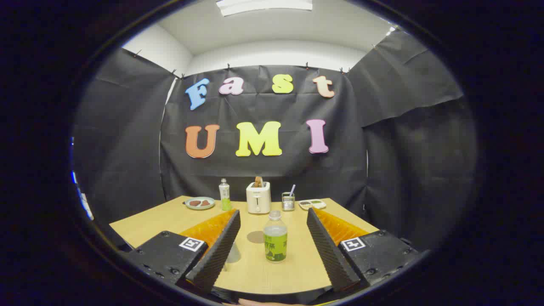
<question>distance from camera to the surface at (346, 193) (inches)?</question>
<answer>38.8</answer>
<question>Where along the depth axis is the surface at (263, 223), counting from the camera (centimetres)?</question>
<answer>55.2</answer>
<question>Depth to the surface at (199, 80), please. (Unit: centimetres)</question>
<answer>105.9</answer>
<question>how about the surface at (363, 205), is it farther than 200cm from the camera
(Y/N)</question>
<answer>N.</answer>
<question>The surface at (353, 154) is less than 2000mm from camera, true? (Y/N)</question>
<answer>Y.</answer>
